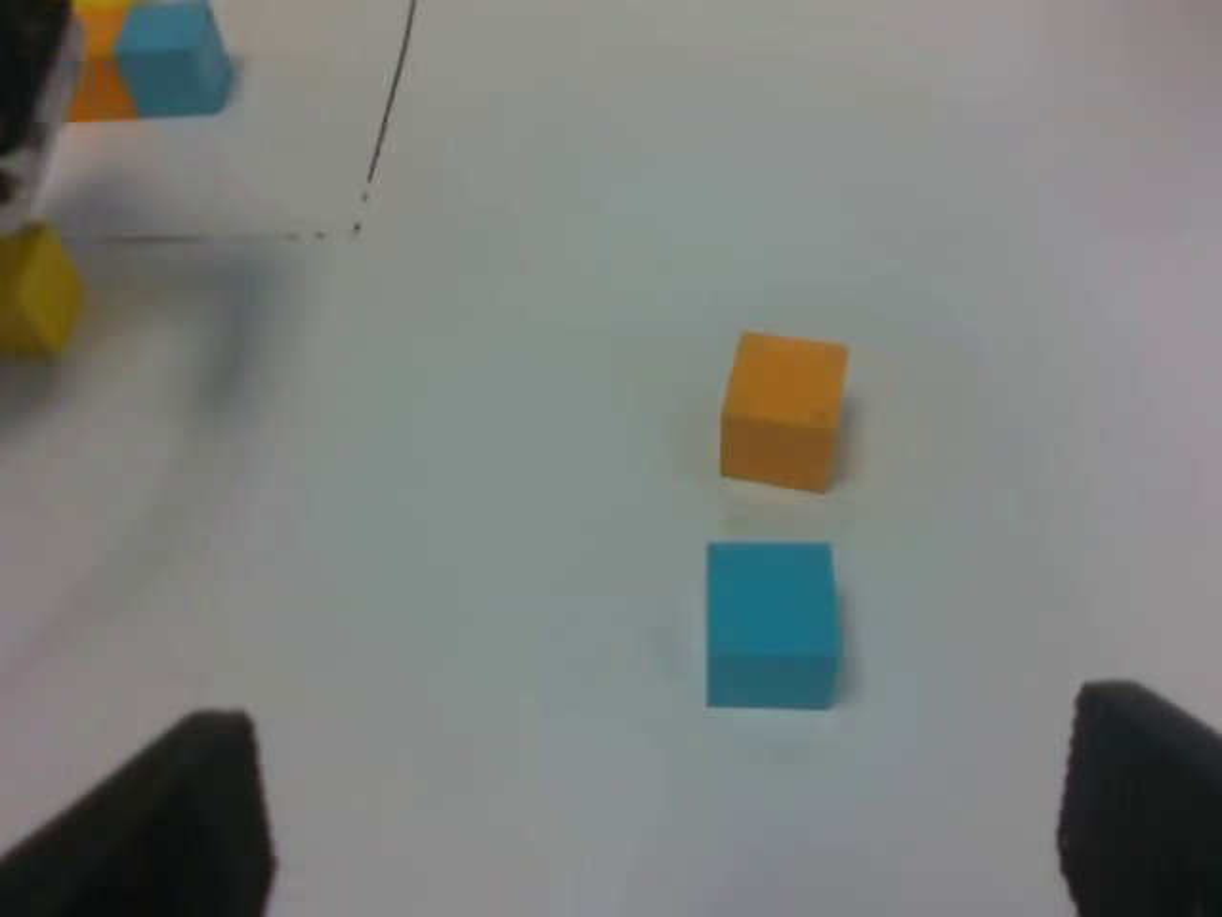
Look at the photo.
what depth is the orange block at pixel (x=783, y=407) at 413 mm.
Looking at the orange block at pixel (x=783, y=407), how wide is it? 42 mm.
